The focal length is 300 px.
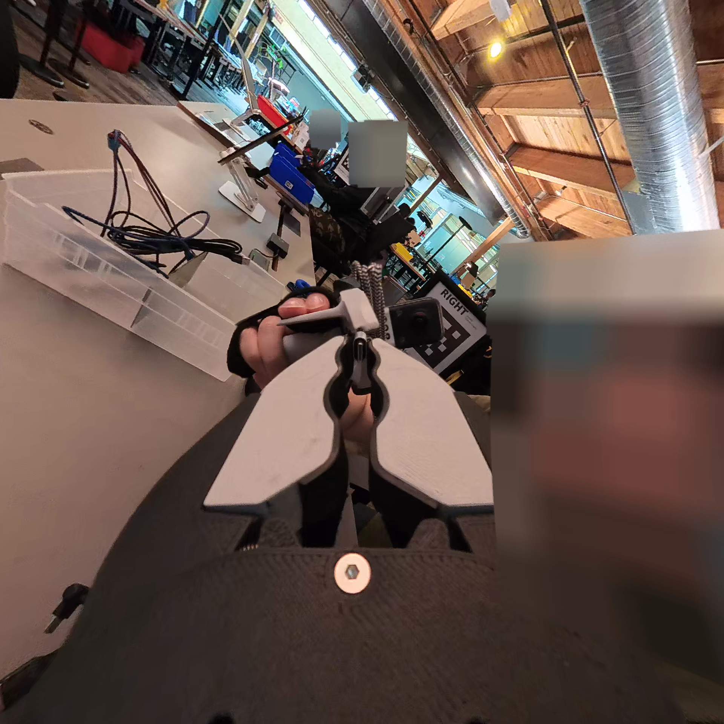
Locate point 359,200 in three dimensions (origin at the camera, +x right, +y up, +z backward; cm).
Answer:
(-1.8, 101.1, -190.1)

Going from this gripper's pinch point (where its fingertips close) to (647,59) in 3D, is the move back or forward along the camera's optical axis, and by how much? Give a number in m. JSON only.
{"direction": "forward", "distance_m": 1.697}

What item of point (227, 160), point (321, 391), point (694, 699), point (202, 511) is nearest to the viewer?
point (202, 511)

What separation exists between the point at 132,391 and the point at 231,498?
1.175ft

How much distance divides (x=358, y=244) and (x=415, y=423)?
2349 mm

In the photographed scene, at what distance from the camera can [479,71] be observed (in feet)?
15.79

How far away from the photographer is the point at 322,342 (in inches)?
8.47

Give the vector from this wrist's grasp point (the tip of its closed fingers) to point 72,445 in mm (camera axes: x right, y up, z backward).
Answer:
(-256, -83, -125)

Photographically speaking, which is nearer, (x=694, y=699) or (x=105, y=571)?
(x=105, y=571)

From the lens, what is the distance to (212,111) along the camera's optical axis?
182.5cm

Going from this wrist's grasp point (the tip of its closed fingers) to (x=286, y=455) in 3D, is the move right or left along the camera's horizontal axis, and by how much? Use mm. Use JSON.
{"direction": "left", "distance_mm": 18}

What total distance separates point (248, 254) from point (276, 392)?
0.92 m

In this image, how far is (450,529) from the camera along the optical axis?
0.06 meters

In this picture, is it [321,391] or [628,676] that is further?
[321,391]

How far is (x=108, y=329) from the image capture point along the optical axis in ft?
1.22

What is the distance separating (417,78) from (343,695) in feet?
21.96

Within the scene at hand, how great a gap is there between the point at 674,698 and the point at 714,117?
13.150ft

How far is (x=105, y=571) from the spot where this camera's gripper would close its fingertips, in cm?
11.1

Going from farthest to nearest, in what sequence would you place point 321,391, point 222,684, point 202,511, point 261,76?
point 261,76, point 321,391, point 202,511, point 222,684

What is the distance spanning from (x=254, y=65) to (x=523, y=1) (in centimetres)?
396.0

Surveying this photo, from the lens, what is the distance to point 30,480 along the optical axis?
0.775 feet

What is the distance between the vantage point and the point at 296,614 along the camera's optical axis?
4.5 centimetres

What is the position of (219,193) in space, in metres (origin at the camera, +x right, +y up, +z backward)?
(-0.496, 0.588, -1.059)

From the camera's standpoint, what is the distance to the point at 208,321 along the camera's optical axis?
377 millimetres

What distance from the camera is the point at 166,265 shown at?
0.53 meters

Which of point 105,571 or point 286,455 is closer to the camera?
point 105,571

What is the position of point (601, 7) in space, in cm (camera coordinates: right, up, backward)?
(138.0, 204.6, -175.3)
